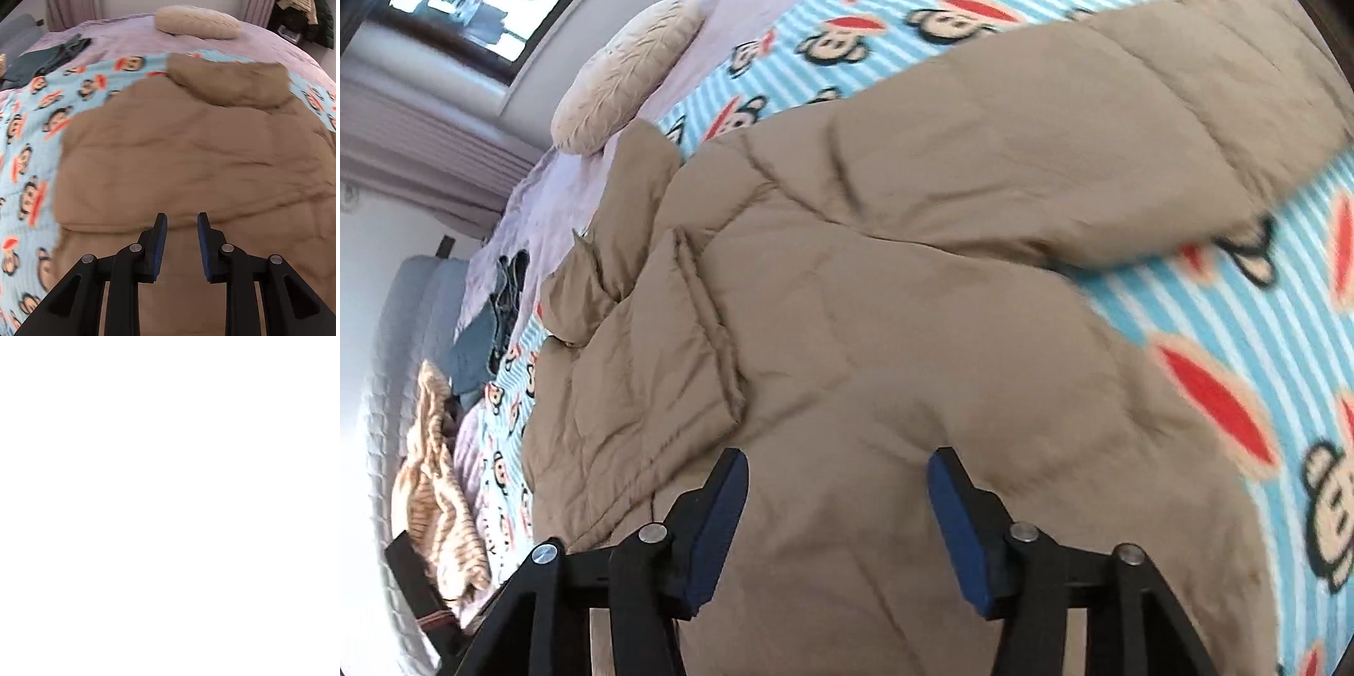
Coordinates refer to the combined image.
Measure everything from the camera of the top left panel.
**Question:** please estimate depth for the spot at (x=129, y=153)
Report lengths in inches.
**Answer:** around 6.9 in

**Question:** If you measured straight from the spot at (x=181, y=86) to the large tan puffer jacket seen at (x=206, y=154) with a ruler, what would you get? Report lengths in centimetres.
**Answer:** around 12.7 cm

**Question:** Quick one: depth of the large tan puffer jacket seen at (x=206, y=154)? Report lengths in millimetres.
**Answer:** around 174 mm

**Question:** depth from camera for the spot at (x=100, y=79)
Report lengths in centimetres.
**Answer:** around 29.0 cm

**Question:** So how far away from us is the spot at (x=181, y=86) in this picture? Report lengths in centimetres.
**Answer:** around 22.6 cm

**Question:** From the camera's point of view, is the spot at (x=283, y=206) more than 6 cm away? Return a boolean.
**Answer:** true

